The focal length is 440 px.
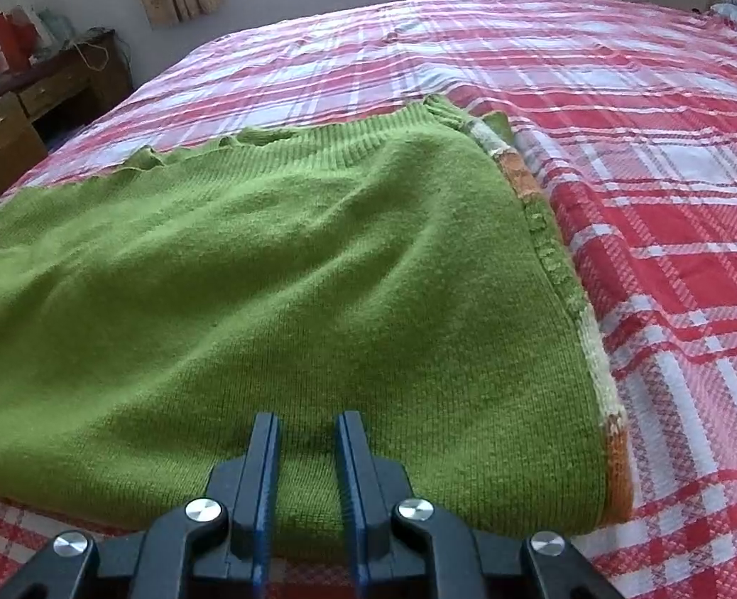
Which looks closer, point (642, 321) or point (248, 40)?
point (642, 321)

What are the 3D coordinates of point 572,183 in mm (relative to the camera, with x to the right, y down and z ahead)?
(96, -53, 181)

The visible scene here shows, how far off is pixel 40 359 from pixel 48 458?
0.061 m

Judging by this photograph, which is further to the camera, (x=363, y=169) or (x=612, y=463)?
(x=363, y=169)

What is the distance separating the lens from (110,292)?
15.4 centimetres

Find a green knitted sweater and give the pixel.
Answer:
(263, 286)

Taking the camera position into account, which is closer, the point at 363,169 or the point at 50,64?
the point at 363,169

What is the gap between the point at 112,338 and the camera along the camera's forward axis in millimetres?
145

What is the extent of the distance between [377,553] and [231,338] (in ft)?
0.273

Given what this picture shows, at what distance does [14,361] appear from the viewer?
0.479ft

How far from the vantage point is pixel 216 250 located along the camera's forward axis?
0.525ft

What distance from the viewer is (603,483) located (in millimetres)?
85

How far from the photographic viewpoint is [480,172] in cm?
16.4

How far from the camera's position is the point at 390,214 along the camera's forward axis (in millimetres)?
162

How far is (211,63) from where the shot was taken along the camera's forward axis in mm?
684

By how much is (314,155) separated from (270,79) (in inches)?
11.99

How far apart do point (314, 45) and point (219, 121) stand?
1.055 feet

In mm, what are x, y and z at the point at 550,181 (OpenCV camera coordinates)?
(88, -56, 191)

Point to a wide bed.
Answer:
[689, 222]
